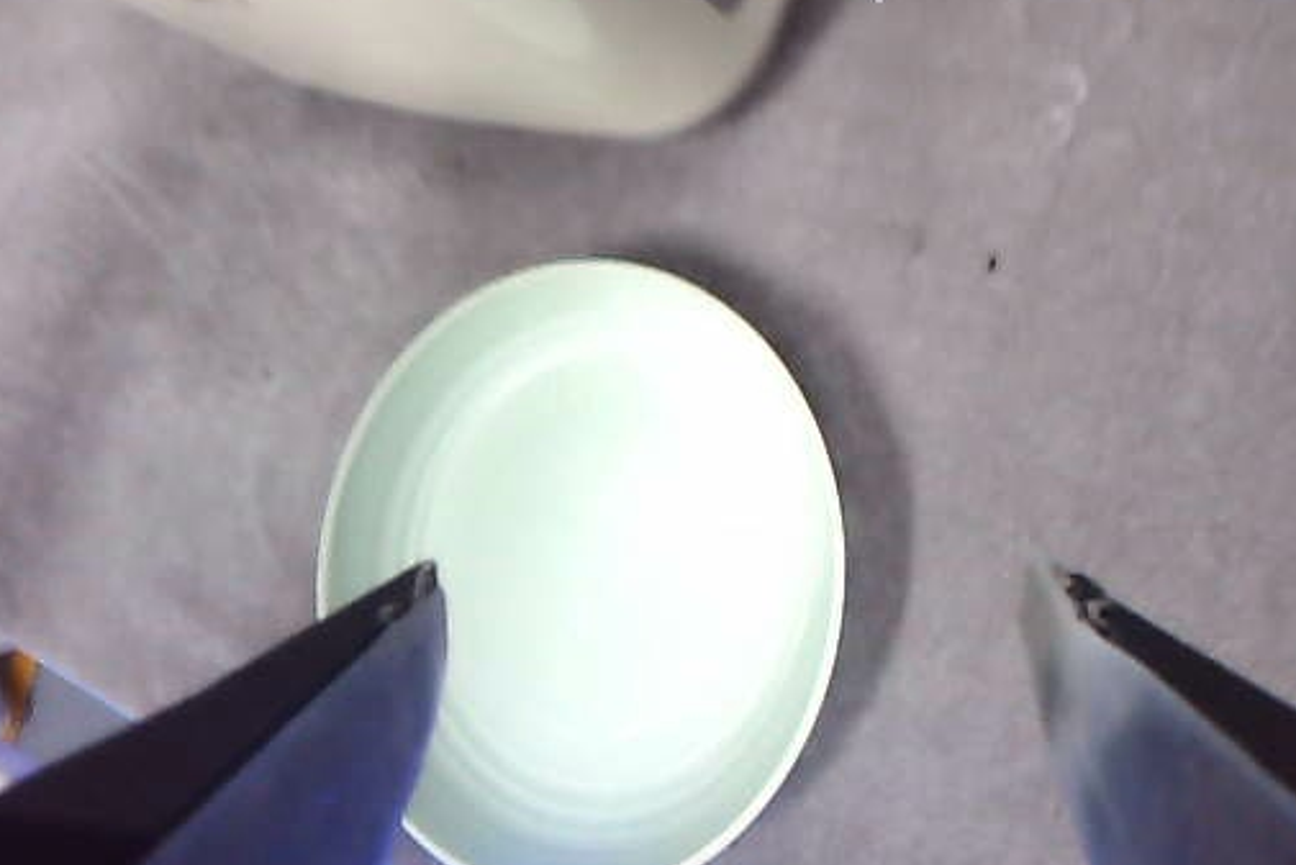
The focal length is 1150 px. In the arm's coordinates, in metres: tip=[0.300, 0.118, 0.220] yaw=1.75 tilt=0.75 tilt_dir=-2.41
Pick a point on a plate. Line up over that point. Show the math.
Plate: pixel (583, 578)
Spot straight below the gripper: (1072, 638)
Offset right in the image ≈ -0.156 m
Offset up in the image ≈ 0.018 m
Image right, in the arm's axes = (cos(yaw), sin(yaw)) = (cos(1.75), sin(1.75)) = (-0.178, 0.984)
Image up, in the arm's axes = (-sin(yaw), cos(yaw)) = (-0.984, -0.178)
Move = offset right · image right + offset up · image up = -0.156 · (-0.178, 0.984) + 0.018 · (-0.984, -0.178) = (0.010, -0.157) m
Goal = tip + move = (0.300, 0.118) + (0.010, -0.157) = (0.310, -0.039) m
Distance to move = √(0.010² + (-0.157)²) = 0.157 m
Lined up already (within 0.02 m)? 0.157 ≥ 0.02, so no
